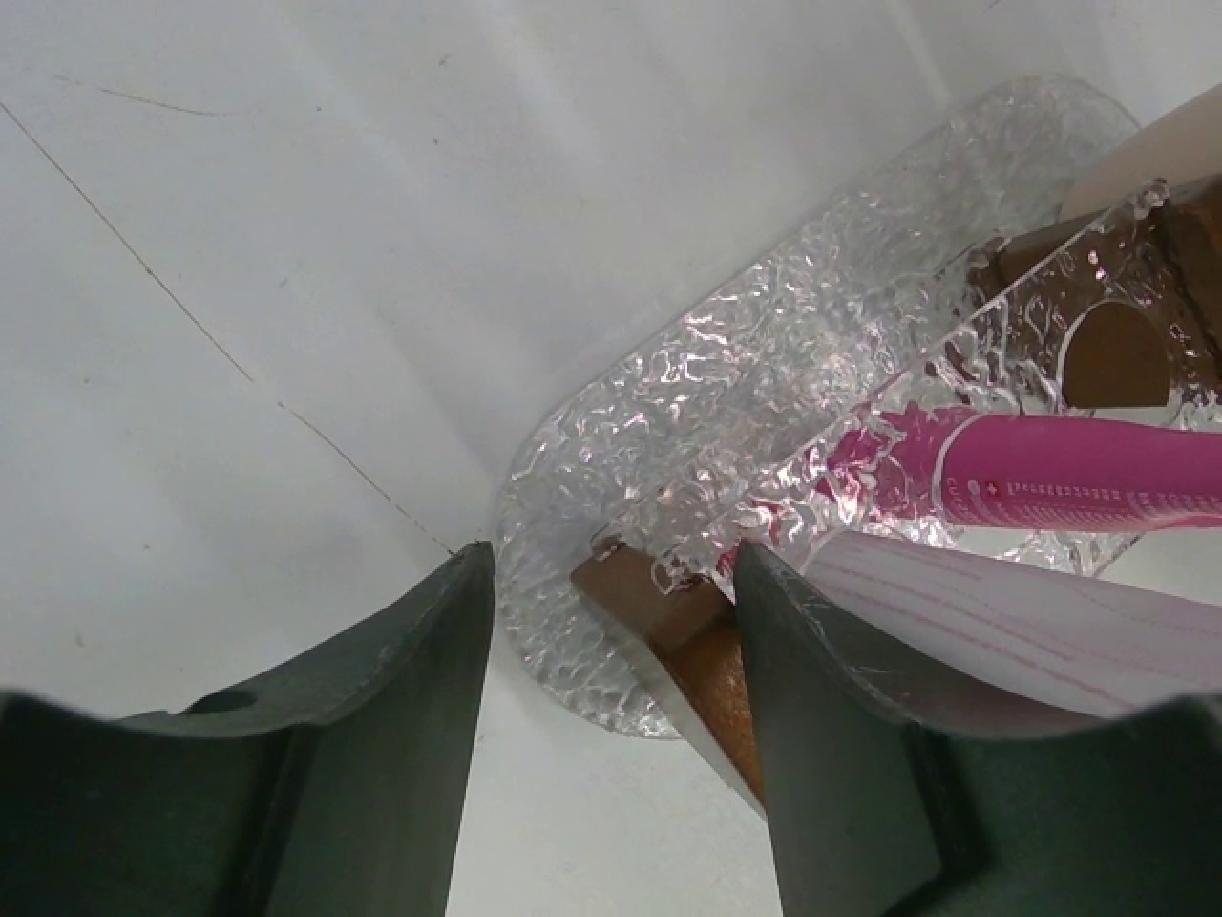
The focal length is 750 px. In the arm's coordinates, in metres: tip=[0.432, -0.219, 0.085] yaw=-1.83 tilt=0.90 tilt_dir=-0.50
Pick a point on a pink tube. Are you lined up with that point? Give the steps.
Pink tube: at (965, 467)
Spot straight below the gripper: (543, 524)
Gap right in the picture ≈ 0.088 m
Gap up in the picture ≈ 0.015 m
Picture right, in the arm's axes = (cos(yaw), sin(yaw)) = (cos(-1.83), sin(-1.83)) = (-0.256, -0.967)
Picture up, in the arm's axes = (-sin(yaw), cos(yaw)) = (0.967, -0.256)
Move = gap right × picture right + gap up × picture up = 0.088 × (-0.256, -0.967) + 0.015 × (0.967, -0.256) = (-0.008, -0.089) m
Target = tip + move = (0.432, -0.219) + (-0.008, -0.089) = (0.424, -0.308) m
Distance to move = √((-0.008)² + (-0.089)²) = 0.089 m
Lined up (within 0.02 m)? 0.089 ≥ 0.02, so no
